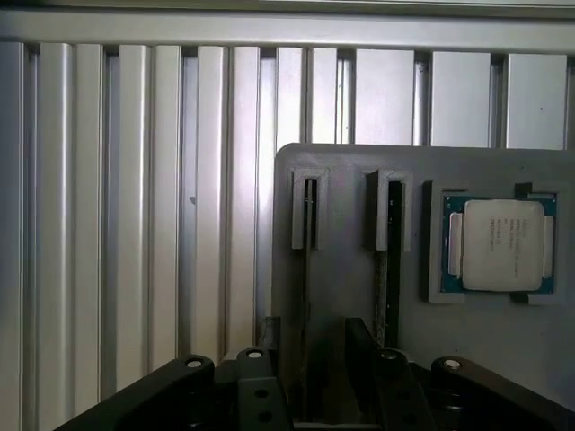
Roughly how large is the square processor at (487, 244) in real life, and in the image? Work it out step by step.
Real size ≈ 5.2 cm
Endpoints: (443, 243), (553, 246)
Size in the image = sqrt((553 - 443)^2 + (246 - 243)^2) = 110 px
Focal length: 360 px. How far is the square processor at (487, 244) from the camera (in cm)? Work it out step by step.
Depth = focal length * real size / size in the image = 360 * 5.2 / 110 = 17.0 cm
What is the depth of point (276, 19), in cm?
18.2
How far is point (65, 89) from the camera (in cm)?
18.1
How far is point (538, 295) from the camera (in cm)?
16.5
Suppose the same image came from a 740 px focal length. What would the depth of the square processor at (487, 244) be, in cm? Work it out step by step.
Depth = focal length * real size / size in the image = 740 * 5.2 / 110 = 35.0 cm
